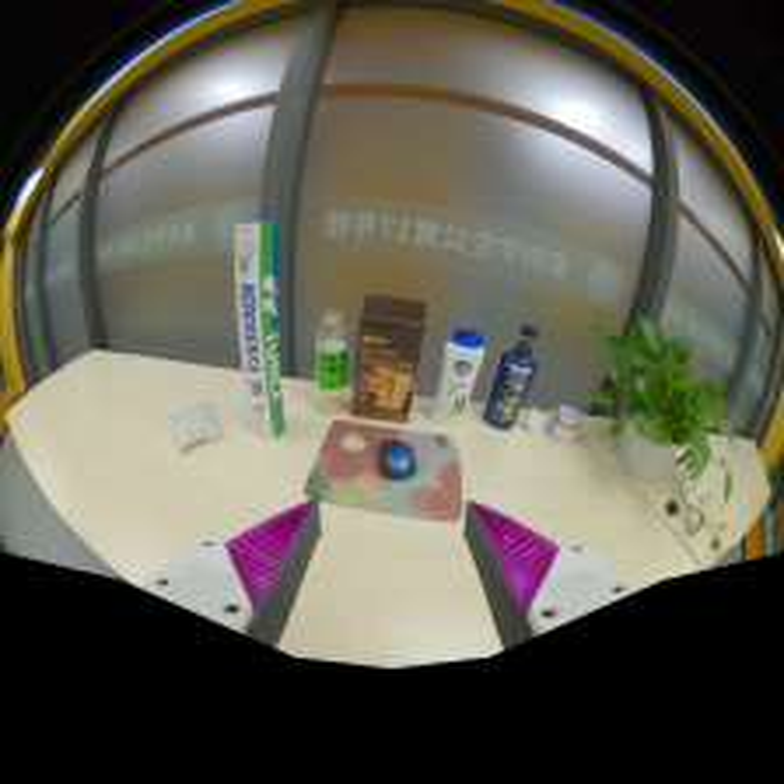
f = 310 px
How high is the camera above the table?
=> Around 15.6 inches.
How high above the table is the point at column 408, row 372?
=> Around 4.9 inches.
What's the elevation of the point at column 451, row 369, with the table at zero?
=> Around 5.3 inches.
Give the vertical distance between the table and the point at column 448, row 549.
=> Around 0.0 inches.
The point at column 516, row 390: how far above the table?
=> Around 4.2 inches.
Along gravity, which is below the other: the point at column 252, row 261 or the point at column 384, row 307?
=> The point at column 384, row 307.
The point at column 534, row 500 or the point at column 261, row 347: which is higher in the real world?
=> The point at column 261, row 347.
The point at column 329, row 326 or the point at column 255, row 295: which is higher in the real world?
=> The point at column 255, row 295.
